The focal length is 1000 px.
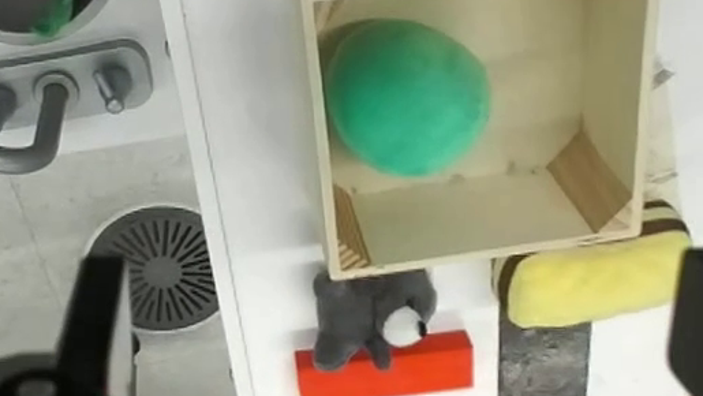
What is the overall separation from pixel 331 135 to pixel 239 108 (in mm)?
43

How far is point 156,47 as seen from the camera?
83.1 cm

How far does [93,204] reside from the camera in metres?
1.40

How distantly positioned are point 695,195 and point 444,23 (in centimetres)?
15.9

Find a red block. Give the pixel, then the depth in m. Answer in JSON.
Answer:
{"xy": [386, 369], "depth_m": 0.495}

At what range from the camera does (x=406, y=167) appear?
41.6cm

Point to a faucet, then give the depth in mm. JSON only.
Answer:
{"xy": [36, 156], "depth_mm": 705}

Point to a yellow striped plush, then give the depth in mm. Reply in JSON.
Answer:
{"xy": [599, 281], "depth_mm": 468}

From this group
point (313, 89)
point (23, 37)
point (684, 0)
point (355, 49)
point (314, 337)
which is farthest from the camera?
point (23, 37)

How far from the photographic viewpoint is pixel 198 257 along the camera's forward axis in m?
1.47

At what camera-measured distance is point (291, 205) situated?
0.48 metres

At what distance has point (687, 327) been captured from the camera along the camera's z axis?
6.55 inches

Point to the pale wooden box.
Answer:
(649,90)

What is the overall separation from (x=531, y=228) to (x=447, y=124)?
7.3 centimetres

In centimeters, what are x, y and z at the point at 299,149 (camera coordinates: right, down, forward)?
(-2.5, -2.3, 46.5)

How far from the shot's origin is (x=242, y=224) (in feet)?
1.58

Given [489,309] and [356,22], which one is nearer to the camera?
[356,22]

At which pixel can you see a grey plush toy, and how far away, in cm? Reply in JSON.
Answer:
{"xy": [367, 316], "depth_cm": 49.0}

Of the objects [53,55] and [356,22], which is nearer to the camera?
[356,22]

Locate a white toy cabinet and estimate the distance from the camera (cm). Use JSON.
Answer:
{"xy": [249, 239], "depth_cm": 48.7}

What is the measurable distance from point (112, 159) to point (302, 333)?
90.7 centimetres

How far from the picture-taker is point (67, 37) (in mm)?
810

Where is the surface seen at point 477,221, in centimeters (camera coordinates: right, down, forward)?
(5.5, 1.1, 45.9)
